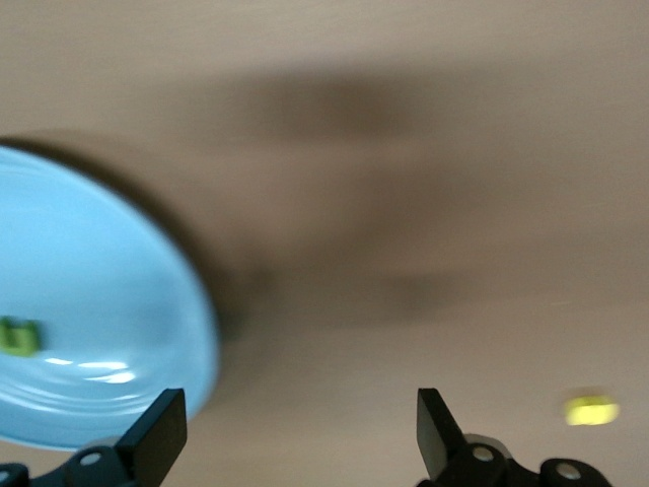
Q1. In this picture, how far from the camera is the small green letter?
A1. 22.5 centimeters

Q2. How far to the left or right of where the gripper is pointing is the small green letter?
A2. Left 16.9 centimeters

Q3. side-to-side offset of the blue plate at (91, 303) from fingertips
A3. Left 12.2 centimeters

Q4. Tell me how much farther the gripper must advance to line up with the blue plate.
A4. 5.7 centimeters

Q5. The blue plate: does the gripper go up or down in its camera picture to point straight at it?
A5. Up

